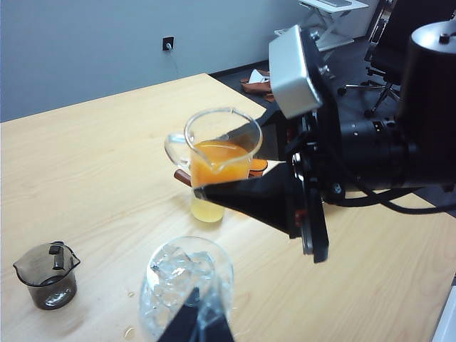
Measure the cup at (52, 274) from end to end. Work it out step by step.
True size ≈ 7.8 cm
Endpoints: (35, 247), (69, 301)
Size in the image = √((69 − 35)² + (301 − 247)²) = 64 px
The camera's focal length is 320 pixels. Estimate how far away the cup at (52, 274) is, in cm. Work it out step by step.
Depth = focal length × true size ÷ size in the image = 320 × 7.8 ÷ 64 = 39.0 cm
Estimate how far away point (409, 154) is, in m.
0.232
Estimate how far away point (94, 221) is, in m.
0.507
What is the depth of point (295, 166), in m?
0.234
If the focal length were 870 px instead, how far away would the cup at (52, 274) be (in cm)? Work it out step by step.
Depth = focal length × true size ÷ size in the image = 870 × 7.8 ÷ 64 = 106.0 cm
